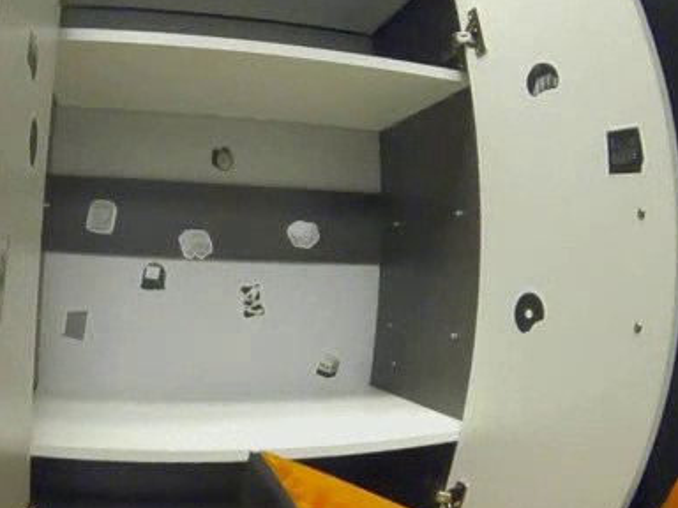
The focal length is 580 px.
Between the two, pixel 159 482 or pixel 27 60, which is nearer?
pixel 27 60

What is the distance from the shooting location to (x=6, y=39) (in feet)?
0.764

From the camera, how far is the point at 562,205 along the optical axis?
1.622 ft

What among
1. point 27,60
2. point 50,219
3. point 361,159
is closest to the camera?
point 27,60

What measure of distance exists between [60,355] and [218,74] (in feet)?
1.599

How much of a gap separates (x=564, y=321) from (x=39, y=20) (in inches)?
20.27

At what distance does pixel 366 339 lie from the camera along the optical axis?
879 mm

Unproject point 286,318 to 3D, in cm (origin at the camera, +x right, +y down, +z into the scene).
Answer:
(-7.4, 10.7, 83.0)

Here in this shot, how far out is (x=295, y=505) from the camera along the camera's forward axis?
0.126 meters

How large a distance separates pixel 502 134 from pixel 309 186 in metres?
0.340

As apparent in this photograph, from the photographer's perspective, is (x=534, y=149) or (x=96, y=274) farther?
(x=96, y=274)

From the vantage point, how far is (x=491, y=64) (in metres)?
0.575

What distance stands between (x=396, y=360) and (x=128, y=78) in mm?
562

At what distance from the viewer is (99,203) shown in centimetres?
71.9

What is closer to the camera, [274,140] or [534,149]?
[534,149]

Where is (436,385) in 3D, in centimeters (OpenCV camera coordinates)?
(13.6, 18.6, 70.8)

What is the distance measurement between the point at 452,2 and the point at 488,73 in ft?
0.445

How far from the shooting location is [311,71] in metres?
0.594

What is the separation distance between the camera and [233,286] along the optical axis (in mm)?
797

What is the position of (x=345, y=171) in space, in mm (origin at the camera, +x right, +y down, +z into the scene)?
(12, -137, 849)

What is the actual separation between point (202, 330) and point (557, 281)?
1.638 ft

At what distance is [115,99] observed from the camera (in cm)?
66.1

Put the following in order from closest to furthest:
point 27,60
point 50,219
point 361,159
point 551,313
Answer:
point 27,60, point 551,313, point 50,219, point 361,159
